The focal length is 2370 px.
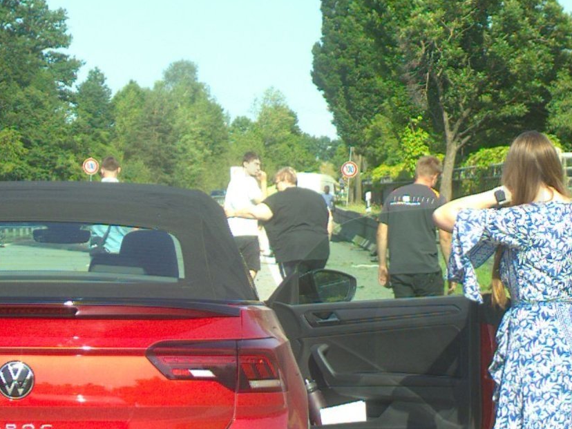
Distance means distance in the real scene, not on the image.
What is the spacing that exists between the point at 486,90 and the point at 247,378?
47.7 metres

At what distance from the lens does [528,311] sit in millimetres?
8228

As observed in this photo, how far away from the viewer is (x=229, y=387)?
6.96 metres

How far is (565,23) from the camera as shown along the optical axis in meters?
53.3

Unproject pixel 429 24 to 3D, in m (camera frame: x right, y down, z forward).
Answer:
(3.86, -5.07, 63.88)

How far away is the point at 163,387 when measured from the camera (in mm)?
6885

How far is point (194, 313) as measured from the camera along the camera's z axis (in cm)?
707

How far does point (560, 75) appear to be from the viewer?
54390 millimetres

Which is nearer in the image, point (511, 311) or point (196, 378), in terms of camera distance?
point (196, 378)

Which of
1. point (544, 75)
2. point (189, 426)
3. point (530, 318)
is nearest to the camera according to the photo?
point (189, 426)

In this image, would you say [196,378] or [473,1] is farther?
[473,1]

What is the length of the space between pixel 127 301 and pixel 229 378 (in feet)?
1.23

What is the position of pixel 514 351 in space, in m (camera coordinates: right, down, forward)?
(0.79, 0.47, 8.17)

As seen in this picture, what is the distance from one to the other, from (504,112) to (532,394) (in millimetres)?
46648

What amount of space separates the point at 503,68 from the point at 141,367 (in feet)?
155

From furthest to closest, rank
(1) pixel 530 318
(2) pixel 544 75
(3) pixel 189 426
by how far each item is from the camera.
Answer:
(2) pixel 544 75, (1) pixel 530 318, (3) pixel 189 426

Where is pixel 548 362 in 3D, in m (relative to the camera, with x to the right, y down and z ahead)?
(0.89, 0.50, 8.11)

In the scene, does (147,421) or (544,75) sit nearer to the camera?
(147,421)

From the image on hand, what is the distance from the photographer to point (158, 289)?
24.1 ft

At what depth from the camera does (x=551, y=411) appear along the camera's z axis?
26.6 ft

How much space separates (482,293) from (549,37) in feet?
149

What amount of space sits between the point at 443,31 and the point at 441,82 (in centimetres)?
120

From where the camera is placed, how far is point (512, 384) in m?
8.29
